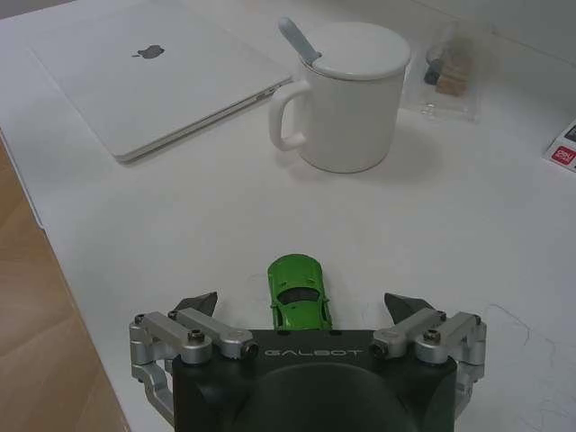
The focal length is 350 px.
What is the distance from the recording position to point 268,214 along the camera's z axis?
0.959 ft

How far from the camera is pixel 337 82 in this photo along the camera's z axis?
25.3cm

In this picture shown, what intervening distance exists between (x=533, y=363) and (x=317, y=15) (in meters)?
0.509

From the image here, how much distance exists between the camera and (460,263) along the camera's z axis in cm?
26.0

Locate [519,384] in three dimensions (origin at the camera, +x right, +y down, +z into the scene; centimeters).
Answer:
(14.2, 10.0, 20.9)

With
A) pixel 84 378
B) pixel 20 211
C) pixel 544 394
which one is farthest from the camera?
pixel 20 211

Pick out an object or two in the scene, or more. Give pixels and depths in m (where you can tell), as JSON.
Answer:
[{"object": "small clear tray", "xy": [443, 76]}, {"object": "closed silver laptop", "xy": [154, 73], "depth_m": 0.406}, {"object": "green toy car", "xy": [299, 292], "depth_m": 0.228}, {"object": "white mug", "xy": [344, 100], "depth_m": 0.263}, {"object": "white desk", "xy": [172, 226], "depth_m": 0.286}]

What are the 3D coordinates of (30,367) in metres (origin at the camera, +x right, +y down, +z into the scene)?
(-0.703, 0.413, 0.969)

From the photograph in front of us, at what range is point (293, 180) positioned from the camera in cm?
31.5

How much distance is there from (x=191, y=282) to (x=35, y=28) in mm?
502

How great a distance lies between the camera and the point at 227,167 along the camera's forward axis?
0.326 meters

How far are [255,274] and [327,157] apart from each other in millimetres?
121

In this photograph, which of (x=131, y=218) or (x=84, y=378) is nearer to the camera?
(x=131, y=218)

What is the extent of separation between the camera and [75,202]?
0.303 m

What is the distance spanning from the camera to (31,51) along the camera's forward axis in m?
0.464

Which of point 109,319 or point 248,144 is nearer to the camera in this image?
point 109,319

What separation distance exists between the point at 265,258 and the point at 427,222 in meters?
0.134

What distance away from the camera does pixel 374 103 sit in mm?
266
